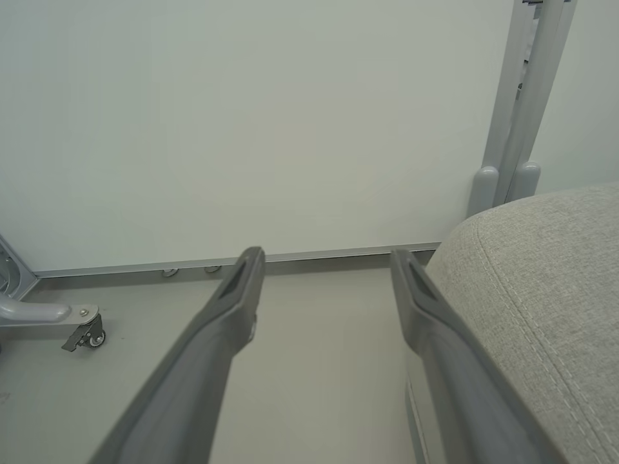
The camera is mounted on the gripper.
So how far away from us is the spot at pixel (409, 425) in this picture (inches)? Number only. 16.9
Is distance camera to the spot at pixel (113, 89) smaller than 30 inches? yes
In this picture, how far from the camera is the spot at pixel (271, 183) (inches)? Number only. 21.5
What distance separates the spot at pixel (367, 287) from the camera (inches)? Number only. 25.4
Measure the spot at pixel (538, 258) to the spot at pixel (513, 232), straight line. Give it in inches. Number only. 1.3
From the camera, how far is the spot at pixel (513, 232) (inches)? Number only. 9.5
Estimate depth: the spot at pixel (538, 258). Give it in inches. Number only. 8.4
